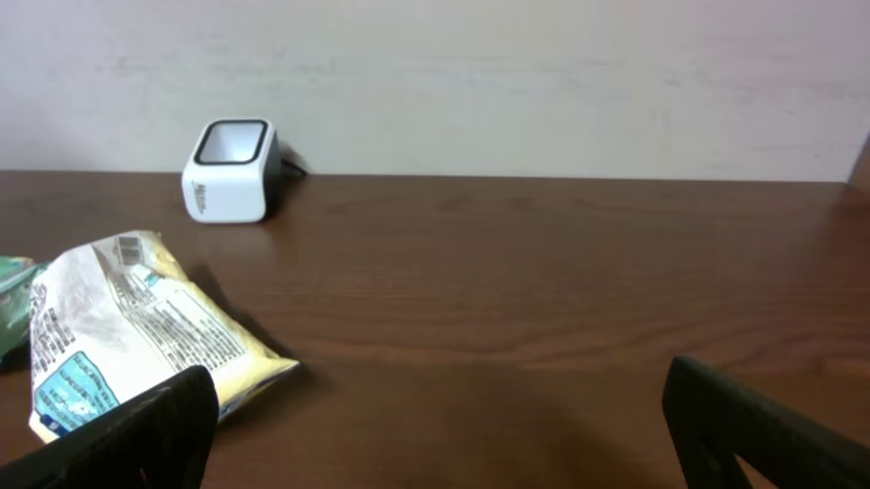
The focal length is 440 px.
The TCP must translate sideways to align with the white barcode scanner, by 21.4cm to the left.
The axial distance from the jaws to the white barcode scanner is 38.1cm.
